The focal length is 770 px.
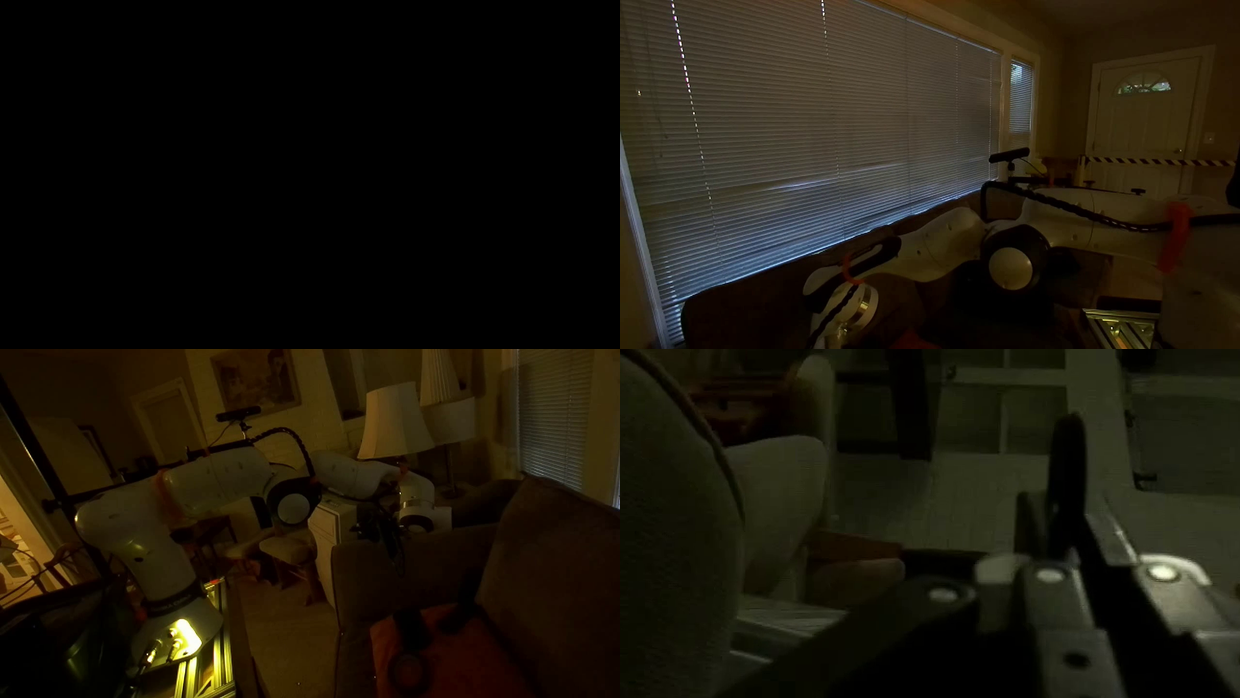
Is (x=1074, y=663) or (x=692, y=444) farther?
(x=692, y=444)

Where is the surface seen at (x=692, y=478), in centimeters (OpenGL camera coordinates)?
(-10.0, 1.9, -32.1)

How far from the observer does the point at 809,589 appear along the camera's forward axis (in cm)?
141.3

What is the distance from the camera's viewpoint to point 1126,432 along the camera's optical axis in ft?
8.705

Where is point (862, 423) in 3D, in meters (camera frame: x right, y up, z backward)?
(-0.230, 0.342, -2.594)

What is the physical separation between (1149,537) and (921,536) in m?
0.688

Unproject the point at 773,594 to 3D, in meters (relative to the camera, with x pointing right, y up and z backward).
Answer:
(-0.250, -0.112, -1.237)

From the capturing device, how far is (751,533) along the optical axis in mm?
1017

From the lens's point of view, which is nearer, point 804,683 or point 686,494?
point 804,683

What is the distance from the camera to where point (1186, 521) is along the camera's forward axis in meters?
2.406

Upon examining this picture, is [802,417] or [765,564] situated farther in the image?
[802,417]

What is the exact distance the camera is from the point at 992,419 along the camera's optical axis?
2.756 meters

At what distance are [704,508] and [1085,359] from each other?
2733mm

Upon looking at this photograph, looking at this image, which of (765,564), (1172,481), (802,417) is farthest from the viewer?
(1172,481)

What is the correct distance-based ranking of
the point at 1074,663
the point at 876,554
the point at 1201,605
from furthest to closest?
the point at 876,554
the point at 1201,605
the point at 1074,663

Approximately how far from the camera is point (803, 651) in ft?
0.354

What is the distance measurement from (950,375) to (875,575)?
5.453ft

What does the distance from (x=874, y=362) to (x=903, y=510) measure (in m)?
0.647

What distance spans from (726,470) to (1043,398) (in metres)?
2.526

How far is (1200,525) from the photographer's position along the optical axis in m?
2.407

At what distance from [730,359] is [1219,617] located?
212.8cm

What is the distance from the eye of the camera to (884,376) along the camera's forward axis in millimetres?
2562

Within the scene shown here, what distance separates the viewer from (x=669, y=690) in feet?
0.943
